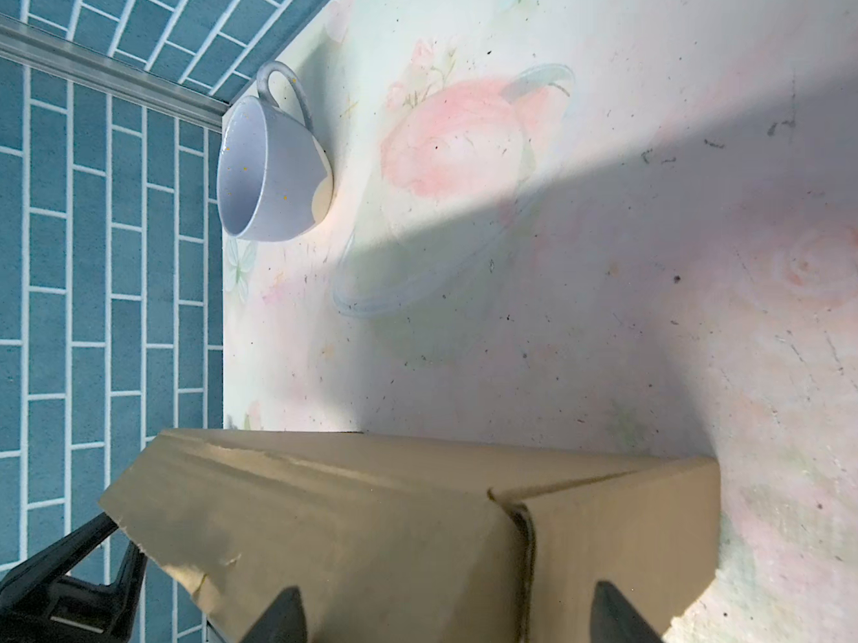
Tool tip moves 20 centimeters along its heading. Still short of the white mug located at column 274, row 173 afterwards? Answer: Yes.
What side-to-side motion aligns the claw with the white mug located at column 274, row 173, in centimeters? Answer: 14.5 centimeters to the left, approximately.
